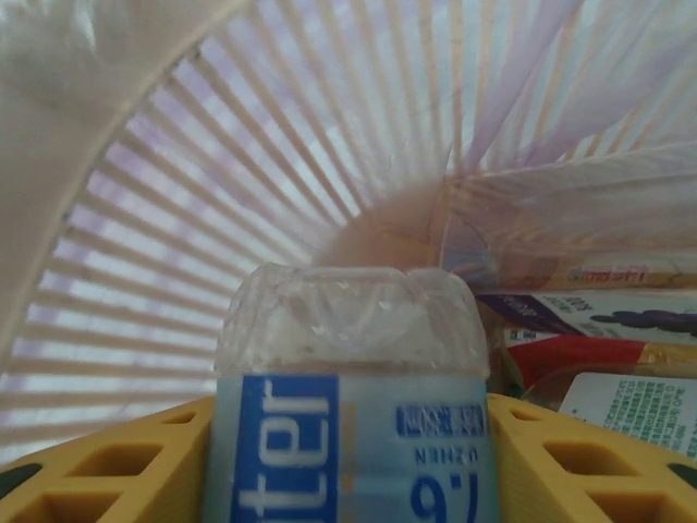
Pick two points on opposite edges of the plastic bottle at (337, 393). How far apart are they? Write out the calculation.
Physical span ≈ 4.5 cm
Endpoints: (217, 393), (485, 393)
Span in the image = 485 − 217 = 268 px
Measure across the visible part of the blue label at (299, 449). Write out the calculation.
Physical span ≈ 1.6 cm
Endpoints: (236, 449), (338, 449)
Span in the image = 338 − 236 = 102 px
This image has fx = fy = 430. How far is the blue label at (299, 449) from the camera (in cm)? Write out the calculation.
Distance = focal length × physical span ÷ span in the image = 430 × 1.6 ÷ 102 = 6.7 cm
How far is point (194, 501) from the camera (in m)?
0.07
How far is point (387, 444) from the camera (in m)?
0.07
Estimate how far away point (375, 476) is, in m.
0.07
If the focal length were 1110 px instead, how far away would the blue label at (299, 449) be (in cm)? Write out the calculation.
Distance = focal length × physical span ÷ span in the image = 1110 × 1.6 ÷ 102 = 17.4 cm
